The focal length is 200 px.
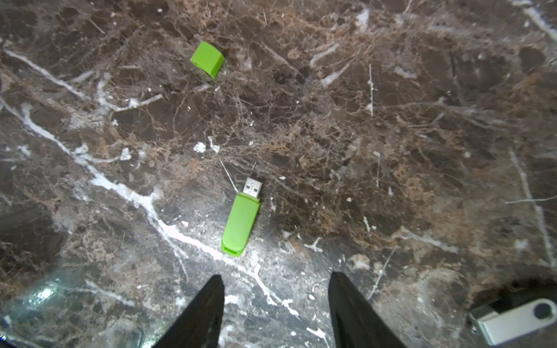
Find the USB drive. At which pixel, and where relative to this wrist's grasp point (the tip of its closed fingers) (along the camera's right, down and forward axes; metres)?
[241, 224], offset (-0.027, -0.015, 0.047)

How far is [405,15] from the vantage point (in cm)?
13.7

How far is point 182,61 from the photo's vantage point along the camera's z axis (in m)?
0.152

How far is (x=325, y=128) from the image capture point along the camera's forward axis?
0.144 meters

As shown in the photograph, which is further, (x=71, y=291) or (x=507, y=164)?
(x=71, y=291)

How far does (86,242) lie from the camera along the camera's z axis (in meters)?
0.164

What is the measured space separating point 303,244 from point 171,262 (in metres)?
0.107

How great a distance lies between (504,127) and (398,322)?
148 mm

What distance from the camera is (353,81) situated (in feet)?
0.463

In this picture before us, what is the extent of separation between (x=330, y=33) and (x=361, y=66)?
0.032 m

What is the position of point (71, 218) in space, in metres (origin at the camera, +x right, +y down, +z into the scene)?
(-0.174, 0.036, 0.164)

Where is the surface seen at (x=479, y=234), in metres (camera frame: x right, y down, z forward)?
(0.142, 0.040, 0.137)

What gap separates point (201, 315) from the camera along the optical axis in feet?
0.224

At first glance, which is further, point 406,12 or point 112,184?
point 112,184

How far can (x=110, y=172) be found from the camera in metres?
0.160

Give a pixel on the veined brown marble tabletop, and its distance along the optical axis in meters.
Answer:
(391, 120), 0.140 meters

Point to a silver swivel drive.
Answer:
(512, 319)

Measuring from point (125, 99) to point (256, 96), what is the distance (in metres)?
0.107

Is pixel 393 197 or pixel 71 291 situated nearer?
pixel 393 197

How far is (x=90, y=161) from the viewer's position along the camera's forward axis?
0.161m
